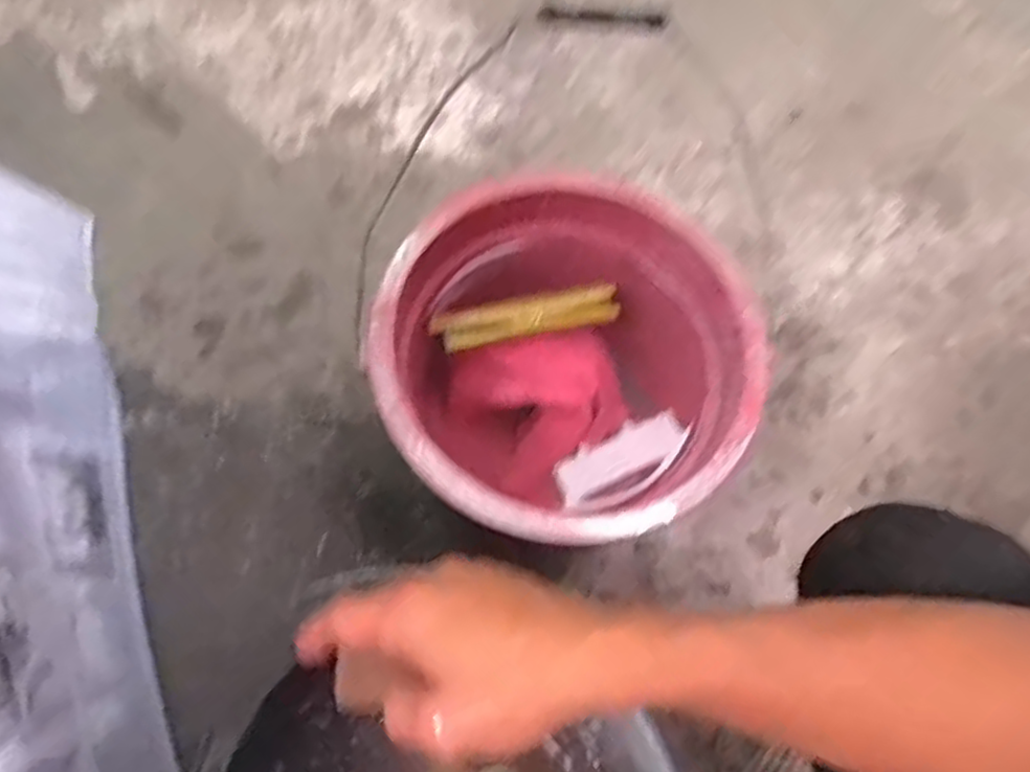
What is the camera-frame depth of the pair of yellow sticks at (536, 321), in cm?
59.4
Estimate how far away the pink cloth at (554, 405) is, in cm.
64.0
